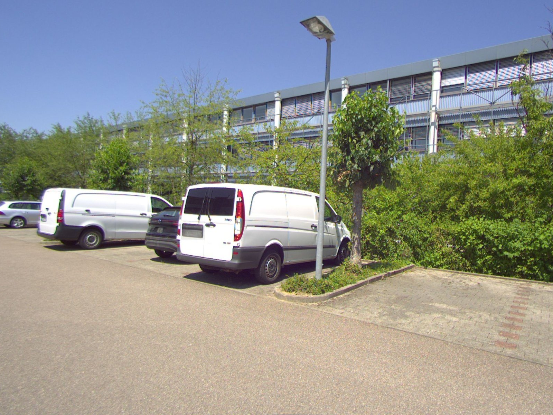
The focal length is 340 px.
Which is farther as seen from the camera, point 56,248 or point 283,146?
point 283,146

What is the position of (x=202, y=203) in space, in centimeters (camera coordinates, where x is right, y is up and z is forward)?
(-138, 7, 649)

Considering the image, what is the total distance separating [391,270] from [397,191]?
3755mm

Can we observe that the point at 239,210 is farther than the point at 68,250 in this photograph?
No

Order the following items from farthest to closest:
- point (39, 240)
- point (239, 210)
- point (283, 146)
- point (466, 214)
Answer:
point (283, 146)
point (39, 240)
point (466, 214)
point (239, 210)

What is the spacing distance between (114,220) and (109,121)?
75.7 ft

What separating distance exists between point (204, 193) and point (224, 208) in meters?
0.77

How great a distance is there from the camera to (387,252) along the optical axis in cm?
988

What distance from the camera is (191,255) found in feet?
21.7

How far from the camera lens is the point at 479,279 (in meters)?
7.22

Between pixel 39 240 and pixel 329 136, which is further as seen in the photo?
pixel 39 240

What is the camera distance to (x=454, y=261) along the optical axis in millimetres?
8610

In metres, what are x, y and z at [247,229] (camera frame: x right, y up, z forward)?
(-0.52, -0.38, 6.17)

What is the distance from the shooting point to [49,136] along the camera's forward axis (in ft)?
98.4

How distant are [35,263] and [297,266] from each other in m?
6.04

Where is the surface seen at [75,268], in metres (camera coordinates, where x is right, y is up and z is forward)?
(-4.21, -1.24, 7.36)

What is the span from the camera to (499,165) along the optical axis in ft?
28.2

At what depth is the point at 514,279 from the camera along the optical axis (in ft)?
24.2

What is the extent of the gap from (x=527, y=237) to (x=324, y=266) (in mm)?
4717

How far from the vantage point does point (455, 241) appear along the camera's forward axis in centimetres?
867

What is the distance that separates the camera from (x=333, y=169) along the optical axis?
24.4 ft

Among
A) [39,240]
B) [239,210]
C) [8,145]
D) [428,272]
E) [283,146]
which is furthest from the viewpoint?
[8,145]

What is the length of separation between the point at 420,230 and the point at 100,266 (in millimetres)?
8183
